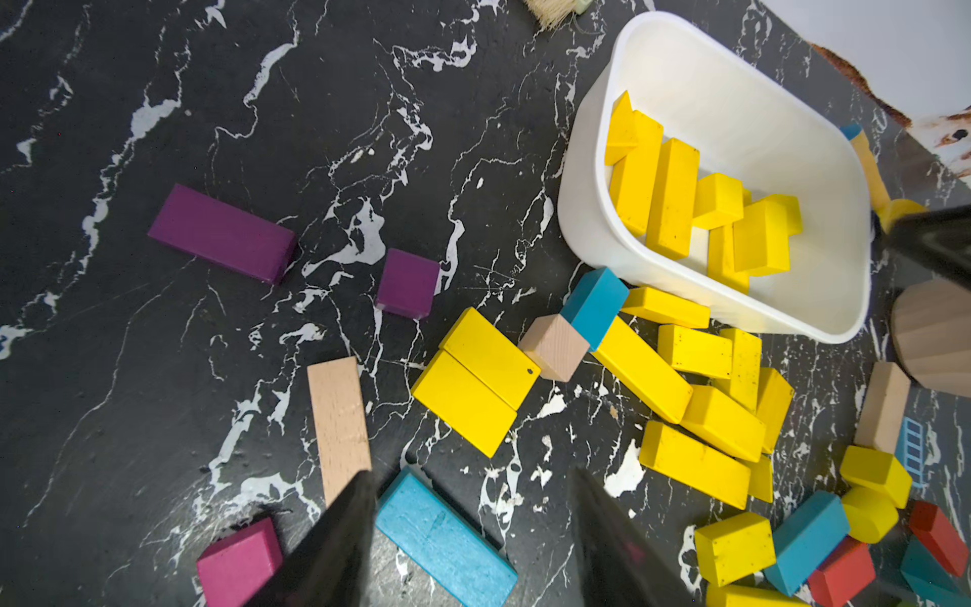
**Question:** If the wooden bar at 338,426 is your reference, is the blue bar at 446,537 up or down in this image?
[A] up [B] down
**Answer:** [B]

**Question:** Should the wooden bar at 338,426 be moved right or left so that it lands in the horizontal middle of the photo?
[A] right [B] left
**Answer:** [A]

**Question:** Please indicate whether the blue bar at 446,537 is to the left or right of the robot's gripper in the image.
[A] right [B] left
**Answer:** [B]

